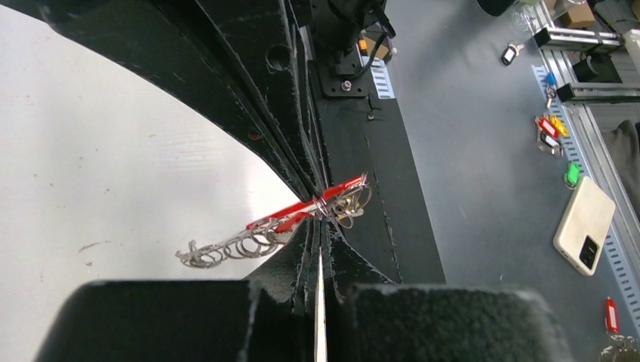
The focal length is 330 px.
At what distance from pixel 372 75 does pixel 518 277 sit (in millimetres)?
362

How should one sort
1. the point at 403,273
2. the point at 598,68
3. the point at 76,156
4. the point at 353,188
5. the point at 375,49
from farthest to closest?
the point at 598,68 > the point at 375,49 > the point at 403,273 > the point at 76,156 > the point at 353,188

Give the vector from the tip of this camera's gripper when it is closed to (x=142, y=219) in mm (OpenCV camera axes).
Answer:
(-183, 18, 180)

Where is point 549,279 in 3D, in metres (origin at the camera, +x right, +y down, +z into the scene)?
(0.338, 0.143, 0.486)

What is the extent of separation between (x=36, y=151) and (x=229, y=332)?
1.306ft

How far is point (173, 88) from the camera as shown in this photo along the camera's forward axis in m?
0.103

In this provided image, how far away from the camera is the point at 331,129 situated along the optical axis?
1.430 ft

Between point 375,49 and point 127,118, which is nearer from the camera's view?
point 127,118

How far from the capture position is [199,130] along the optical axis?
0.376 m

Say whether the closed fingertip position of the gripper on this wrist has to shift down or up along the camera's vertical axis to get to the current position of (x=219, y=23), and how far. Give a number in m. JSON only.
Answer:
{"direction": "up", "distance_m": 0.062}

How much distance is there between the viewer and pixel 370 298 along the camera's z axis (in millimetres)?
33

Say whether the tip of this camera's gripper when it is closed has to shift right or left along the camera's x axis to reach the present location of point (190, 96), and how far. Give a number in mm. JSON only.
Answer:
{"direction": "left", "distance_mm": 43}

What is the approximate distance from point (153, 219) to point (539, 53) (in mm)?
743

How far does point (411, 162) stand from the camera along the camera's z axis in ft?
1.514

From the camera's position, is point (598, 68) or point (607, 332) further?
point (598, 68)

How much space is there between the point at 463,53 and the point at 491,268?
0.366 meters

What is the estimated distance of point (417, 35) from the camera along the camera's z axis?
54.5 centimetres

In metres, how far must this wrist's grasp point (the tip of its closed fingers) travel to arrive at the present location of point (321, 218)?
0.011

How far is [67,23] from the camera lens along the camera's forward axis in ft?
0.243

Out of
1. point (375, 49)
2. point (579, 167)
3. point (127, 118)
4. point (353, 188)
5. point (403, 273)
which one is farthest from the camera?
point (579, 167)

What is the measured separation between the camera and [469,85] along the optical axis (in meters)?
0.550

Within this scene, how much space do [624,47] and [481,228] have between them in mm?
644

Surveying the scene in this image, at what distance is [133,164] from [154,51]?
0.296 metres

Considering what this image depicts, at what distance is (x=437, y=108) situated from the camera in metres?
0.510

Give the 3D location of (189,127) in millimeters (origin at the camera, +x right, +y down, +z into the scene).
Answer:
(-153, -64, 373)

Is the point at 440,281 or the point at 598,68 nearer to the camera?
the point at 440,281

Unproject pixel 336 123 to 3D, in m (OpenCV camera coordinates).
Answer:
(0.016, -0.081, 0.441)
